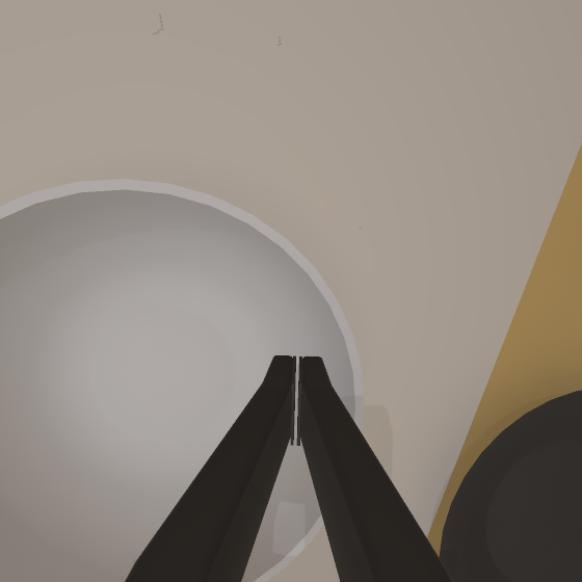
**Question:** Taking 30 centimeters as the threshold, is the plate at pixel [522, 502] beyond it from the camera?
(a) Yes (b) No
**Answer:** (b)

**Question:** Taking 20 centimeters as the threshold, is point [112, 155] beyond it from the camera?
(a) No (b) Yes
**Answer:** (a)

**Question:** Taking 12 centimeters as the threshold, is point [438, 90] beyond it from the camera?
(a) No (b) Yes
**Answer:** (b)

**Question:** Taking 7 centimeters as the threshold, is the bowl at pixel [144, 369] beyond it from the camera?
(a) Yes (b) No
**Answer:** (a)

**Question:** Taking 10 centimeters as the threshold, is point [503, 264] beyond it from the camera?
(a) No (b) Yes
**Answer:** (b)

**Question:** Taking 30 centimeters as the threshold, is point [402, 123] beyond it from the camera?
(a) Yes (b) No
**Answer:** (b)

